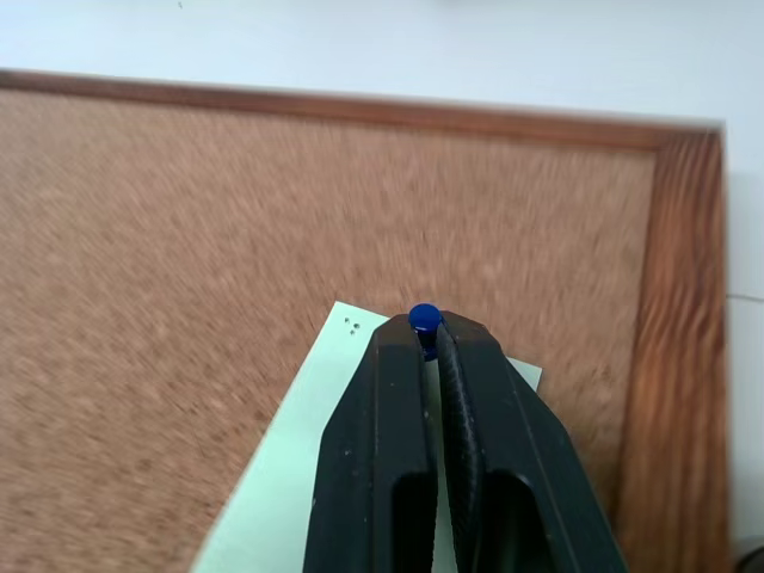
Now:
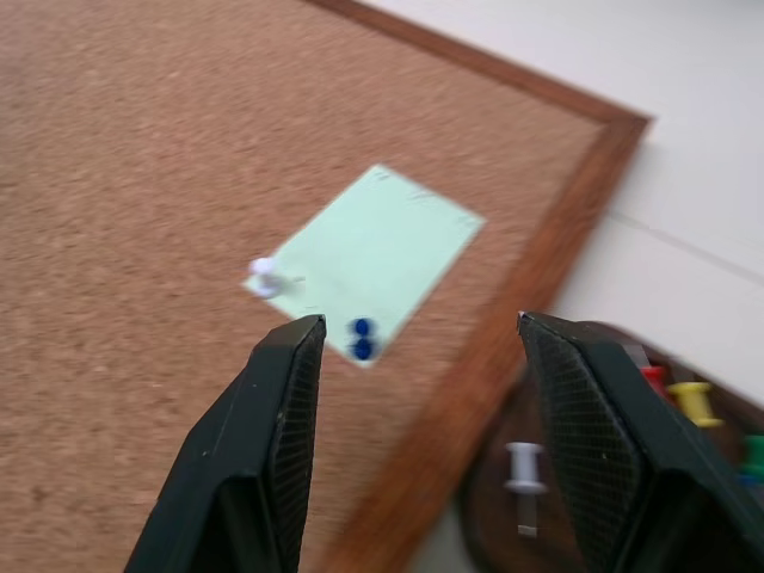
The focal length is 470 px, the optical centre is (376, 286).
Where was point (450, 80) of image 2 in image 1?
[420, 155]
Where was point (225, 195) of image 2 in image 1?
[119, 444]
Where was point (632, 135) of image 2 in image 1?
[699, 161]
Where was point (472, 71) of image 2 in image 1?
[445, 134]
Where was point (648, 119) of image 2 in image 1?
[714, 132]
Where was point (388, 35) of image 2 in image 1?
[325, 118]
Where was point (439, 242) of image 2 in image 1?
hidden
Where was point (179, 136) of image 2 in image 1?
[52, 353]
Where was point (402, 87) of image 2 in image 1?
[358, 184]
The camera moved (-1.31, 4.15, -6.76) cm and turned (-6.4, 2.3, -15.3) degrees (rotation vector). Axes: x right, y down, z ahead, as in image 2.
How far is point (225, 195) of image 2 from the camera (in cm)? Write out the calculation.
In image 1: (119, 444)
Lens distortion: small
Without the rotation = (119, 444) rotated by (6.4, -2.3, 15.3) degrees = (74, 316)
Shift in x = 74 - 225 = -151 px
Pixels from centre = 74 - 376 = -302 px
Depth = (focal length × move right - pixels from centre × move ahead) / shift = (470 × (-1.31) - (-302) × (-6.76)) / (-151) = (-615.7 - 2041.52) / (-151) = -2657.22 / (-151) = 17.6 cm
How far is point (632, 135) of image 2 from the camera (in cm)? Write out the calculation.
In image 1: (699, 161)
Lens distortion: small
Without the rotation = (699, 161) rotated by (6.4, -2.3, 15.3) degrees = (708, 196)
Shift in x = 708 - 632 = 76 px
Pixels from centre = 708 - 376 = 332 px
Depth = (focal length × move right - pixels from centre × move ahead) / shift = (470 × (-1.31) - 332 × (-6.76)) / 76 = (-615.7 - (-2244.32)) / 76 = 1628.62 / 76 = 21.4 cm
